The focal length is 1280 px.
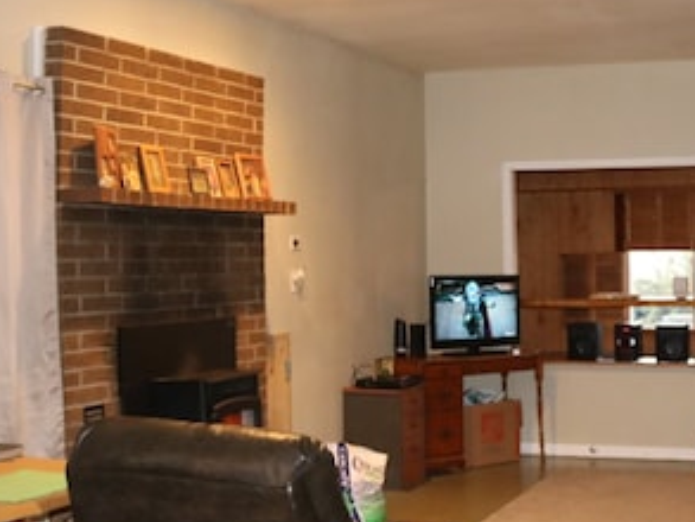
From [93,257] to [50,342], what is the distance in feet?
1.58

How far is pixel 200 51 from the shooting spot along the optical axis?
6.43 metres

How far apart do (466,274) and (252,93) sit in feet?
9.81

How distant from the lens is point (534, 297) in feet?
32.3

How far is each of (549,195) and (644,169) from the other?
3.14 feet

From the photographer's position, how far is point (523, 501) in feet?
23.6

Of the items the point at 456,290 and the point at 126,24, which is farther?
the point at 456,290

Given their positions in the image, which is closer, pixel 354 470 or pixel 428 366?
pixel 354 470

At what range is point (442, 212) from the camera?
9.23 m

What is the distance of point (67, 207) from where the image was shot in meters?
5.35

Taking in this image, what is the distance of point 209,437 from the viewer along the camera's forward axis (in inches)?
119

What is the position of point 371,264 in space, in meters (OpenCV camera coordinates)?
(0.16, 0.02, 8.31)

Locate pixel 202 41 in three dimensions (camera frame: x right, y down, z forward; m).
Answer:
(-0.71, -1.09, 6.46)

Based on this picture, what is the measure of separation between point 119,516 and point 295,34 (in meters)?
4.65

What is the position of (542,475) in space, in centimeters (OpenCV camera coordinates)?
(122, 135, 801)

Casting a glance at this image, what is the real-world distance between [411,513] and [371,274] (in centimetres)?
184

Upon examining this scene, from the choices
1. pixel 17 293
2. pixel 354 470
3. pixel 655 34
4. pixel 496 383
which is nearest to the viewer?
pixel 354 470

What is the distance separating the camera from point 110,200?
5251 millimetres

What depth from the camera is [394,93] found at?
8769 millimetres

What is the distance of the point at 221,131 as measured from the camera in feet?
20.7

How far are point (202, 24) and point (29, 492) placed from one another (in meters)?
3.18

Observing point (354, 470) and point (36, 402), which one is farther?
point (36, 402)

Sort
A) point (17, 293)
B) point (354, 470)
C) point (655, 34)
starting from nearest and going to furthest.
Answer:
point (354, 470), point (17, 293), point (655, 34)
